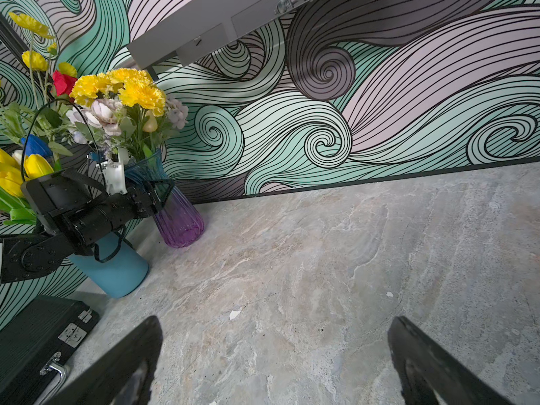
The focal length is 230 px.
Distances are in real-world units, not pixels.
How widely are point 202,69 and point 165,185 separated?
0.266 metres

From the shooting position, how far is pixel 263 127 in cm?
57.0

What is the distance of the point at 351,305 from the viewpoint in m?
0.333

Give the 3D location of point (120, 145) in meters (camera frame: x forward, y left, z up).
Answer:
(0.432, 0.282, 0.100)

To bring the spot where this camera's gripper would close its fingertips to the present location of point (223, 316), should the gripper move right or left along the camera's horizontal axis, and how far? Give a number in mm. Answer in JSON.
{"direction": "left", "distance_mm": 82}

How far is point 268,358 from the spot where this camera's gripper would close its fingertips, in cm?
27.5

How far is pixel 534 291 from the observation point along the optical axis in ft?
0.873

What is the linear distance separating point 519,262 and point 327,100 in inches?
15.48

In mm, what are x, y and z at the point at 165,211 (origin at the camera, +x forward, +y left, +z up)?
(553, 253, -20)

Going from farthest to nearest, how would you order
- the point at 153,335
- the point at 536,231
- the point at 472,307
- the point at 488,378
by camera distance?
the point at 536,231
the point at 472,307
the point at 488,378
the point at 153,335

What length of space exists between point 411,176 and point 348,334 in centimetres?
35.9

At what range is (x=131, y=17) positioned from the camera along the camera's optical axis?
0.499m

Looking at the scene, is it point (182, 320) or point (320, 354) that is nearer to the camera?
point (320, 354)

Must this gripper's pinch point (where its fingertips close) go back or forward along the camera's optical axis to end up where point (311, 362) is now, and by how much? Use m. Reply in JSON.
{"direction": "forward", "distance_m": 0.203}

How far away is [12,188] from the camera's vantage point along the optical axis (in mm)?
366

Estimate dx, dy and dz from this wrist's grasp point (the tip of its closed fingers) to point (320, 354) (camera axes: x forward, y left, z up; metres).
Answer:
(0.206, -0.066, -0.138)

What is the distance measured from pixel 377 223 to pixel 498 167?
0.777 feet

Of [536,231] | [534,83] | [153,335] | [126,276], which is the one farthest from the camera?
[126,276]

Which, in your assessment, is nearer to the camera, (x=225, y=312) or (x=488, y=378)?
(x=488, y=378)

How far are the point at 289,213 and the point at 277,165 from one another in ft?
0.472

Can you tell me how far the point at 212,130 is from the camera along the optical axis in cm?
62.4

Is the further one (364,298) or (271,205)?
(271,205)

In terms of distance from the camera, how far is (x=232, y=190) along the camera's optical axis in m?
0.732

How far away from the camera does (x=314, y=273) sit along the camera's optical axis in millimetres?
396

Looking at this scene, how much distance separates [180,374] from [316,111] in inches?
20.57

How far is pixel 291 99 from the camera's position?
1.664 feet

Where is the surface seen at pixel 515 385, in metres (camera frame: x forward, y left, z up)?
(0.218, -0.239, -0.167)
